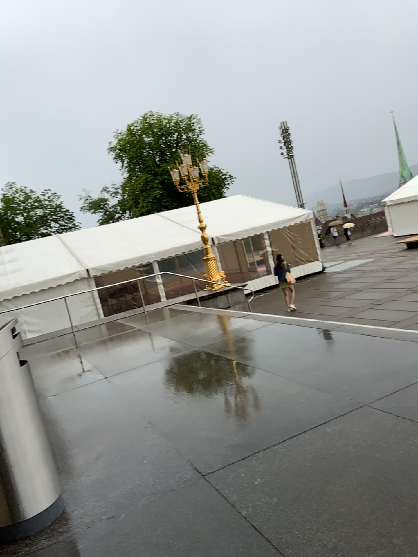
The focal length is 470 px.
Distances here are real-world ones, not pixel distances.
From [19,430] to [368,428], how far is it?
2.23 meters

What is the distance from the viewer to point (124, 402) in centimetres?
472

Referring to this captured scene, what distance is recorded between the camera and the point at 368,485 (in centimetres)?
251

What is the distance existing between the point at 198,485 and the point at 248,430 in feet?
2.38

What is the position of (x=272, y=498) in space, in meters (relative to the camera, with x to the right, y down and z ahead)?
(0.35, 1.23, 2.60)

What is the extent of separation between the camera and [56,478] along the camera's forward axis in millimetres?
3287

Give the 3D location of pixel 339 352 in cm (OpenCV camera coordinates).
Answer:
(139, 81, 498)

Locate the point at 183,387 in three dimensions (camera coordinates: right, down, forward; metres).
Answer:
(-0.28, 1.14, 4.80)

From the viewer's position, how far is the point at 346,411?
351cm

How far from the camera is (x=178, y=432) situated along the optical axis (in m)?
3.76

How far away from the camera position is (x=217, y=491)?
2793mm

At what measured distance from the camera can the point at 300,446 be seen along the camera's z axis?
3.12 metres

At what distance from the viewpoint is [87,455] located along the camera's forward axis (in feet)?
12.1

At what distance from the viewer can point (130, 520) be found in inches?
107
